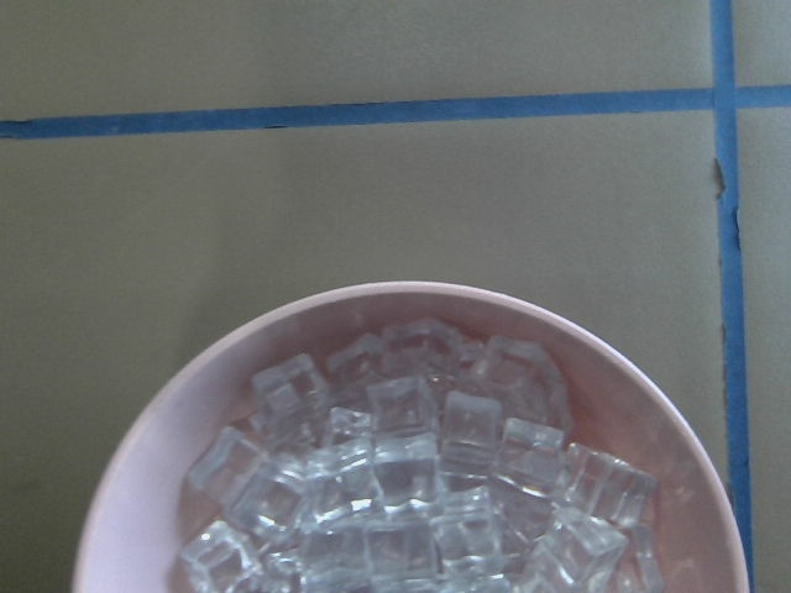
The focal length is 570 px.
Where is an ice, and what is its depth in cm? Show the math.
Position in the image: (606, 487)
Opposite edges: (591, 514), (616, 459)
Size in pixels = sqrt((616 - 591)^2 + (514 - 459)^2) = 60 px
True size: about 2.3 cm
Distance from the camera = focal length * true size / size in pixels = 570 * 2.3 / 60 = 21.9 cm
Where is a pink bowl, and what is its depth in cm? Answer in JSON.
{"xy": [143, 515], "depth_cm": 19.5}
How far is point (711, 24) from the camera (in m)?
0.27
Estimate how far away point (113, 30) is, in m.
0.28
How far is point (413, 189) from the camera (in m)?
0.27
